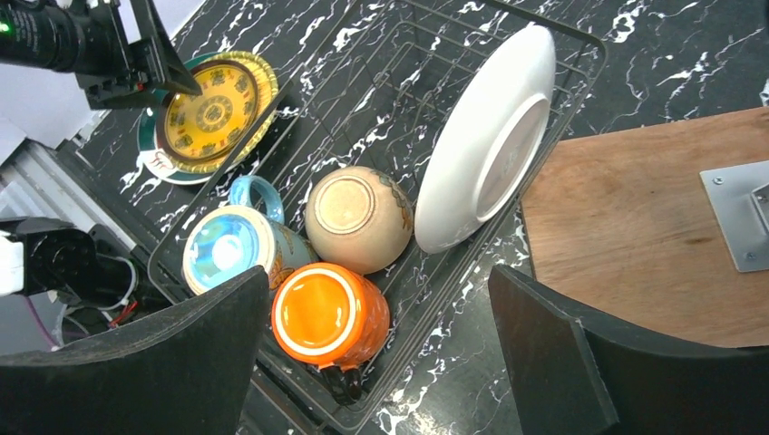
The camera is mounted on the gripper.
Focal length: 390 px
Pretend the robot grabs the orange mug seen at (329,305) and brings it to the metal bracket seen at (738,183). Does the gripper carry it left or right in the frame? Right
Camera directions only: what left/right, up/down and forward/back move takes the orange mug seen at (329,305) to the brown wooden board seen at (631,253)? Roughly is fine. Right by 28 centimetres / up by 4 centimetres / forward by 5 centimetres
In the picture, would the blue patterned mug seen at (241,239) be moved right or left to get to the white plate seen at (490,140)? Right
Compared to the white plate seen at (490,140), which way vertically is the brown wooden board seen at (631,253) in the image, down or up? Down
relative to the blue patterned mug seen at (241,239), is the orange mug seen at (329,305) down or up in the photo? Down
